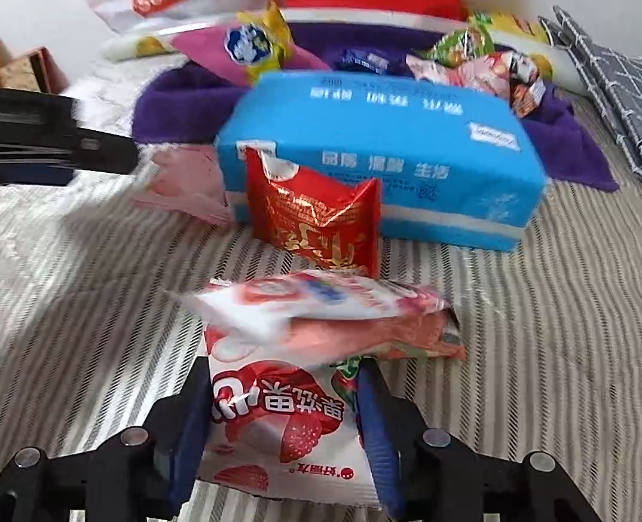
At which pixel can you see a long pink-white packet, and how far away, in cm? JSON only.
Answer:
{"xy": [320, 310], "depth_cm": 11.0}

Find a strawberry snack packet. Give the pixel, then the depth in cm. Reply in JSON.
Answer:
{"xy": [278, 418], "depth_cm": 9.4}

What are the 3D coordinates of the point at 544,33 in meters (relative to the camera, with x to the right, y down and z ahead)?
(0.342, -0.338, 0.395)

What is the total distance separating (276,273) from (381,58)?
259 millimetres

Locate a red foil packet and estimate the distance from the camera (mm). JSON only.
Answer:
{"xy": [317, 217], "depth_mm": 147}

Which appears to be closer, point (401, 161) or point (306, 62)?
point (401, 161)

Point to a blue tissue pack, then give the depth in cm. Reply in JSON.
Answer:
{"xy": [386, 149], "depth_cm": 15.1}

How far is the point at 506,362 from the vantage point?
0.15 metres

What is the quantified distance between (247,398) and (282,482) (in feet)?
0.09

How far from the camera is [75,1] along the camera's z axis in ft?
1.51

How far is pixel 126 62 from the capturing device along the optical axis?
41.1 centimetres

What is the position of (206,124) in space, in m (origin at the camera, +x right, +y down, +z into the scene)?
(-0.081, -0.099, 0.244)

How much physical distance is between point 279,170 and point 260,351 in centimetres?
8.4

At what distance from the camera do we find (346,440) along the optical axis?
3.77 inches

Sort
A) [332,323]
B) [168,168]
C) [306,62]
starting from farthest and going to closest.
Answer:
[306,62] > [168,168] > [332,323]

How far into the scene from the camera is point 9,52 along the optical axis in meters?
0.54

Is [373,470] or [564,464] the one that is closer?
[373,470]

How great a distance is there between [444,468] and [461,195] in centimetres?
12.5

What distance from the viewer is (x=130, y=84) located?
0.36m

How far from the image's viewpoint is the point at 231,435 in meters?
0.09

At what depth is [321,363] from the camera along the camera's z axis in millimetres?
100
